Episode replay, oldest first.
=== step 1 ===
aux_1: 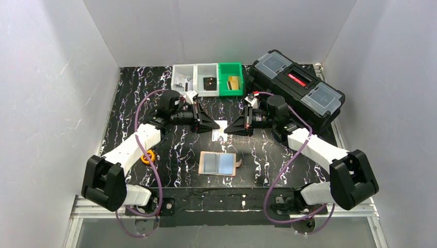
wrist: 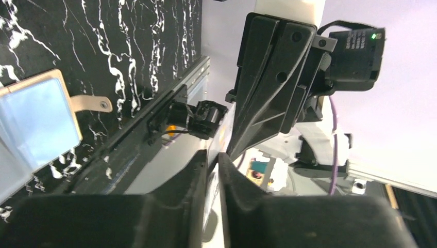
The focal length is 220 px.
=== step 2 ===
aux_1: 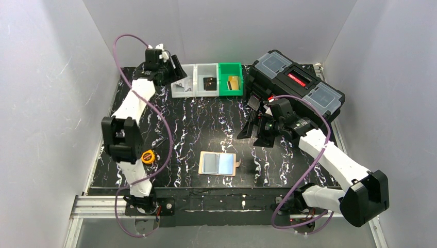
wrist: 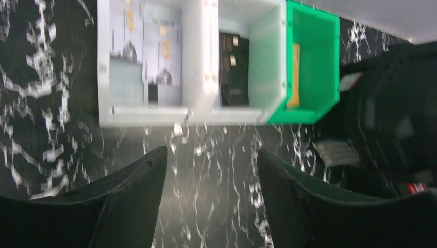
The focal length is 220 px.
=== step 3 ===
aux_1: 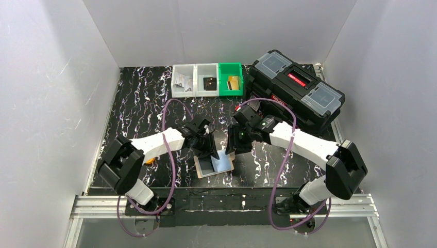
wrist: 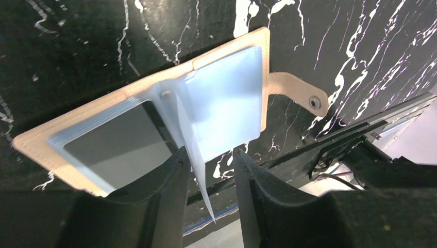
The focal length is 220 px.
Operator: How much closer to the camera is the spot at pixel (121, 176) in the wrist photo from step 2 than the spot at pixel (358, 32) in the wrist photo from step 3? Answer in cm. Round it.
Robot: 11 centimetres
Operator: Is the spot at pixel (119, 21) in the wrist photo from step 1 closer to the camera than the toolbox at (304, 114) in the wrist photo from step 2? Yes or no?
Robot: yes
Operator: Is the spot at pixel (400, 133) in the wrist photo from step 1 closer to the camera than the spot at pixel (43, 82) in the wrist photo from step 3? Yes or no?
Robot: no
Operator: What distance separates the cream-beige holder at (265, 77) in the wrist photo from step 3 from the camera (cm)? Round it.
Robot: 17 centimetres
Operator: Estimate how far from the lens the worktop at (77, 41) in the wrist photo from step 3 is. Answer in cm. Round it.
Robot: 10 centimetres
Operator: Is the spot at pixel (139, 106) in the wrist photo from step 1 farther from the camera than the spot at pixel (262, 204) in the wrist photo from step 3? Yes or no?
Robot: yes
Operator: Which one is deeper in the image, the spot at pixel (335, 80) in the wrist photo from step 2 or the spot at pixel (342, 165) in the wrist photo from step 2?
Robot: the spot at pixel (342, 165) in the wrist photo from step 2
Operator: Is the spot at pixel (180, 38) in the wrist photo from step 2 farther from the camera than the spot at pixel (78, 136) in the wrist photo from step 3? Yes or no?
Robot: yes
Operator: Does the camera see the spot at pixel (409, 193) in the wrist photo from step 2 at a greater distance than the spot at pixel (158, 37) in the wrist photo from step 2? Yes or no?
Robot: yes
